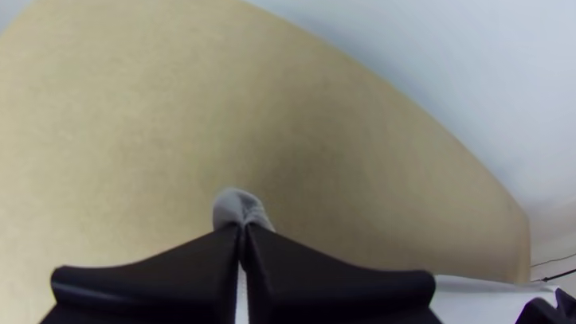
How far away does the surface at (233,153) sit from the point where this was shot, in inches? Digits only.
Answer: 7.6
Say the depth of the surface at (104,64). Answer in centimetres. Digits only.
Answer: 16.3
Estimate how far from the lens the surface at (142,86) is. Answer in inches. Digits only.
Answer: 6.8
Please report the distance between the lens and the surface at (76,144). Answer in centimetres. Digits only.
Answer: 13.7
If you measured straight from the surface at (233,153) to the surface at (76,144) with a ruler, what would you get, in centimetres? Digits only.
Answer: 11.0
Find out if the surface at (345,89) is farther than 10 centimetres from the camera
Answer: Yes
